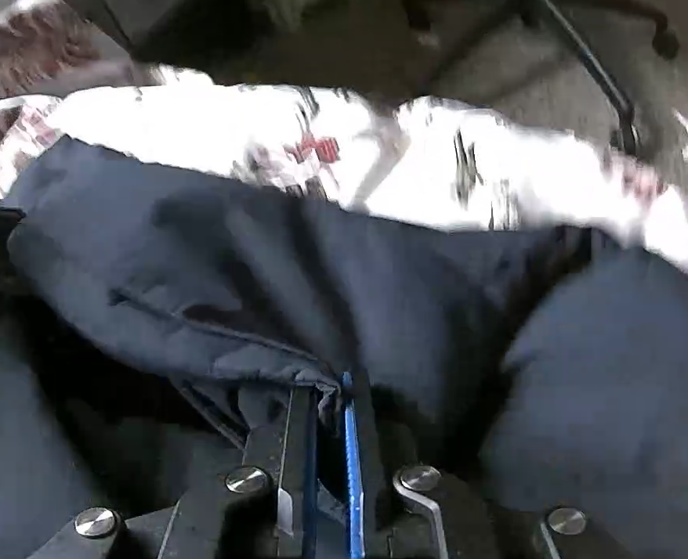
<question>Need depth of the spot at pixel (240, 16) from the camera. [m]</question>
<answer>1.305m</answer>
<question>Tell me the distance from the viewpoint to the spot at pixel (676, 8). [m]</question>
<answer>0.906m</answer>
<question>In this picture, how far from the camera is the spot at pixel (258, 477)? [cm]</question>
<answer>7.8cm</answer>
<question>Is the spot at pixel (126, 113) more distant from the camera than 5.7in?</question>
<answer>yep</answer>
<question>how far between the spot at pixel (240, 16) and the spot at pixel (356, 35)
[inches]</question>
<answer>17.2in</answer>
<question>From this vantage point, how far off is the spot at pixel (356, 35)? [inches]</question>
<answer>44.4in</answer>
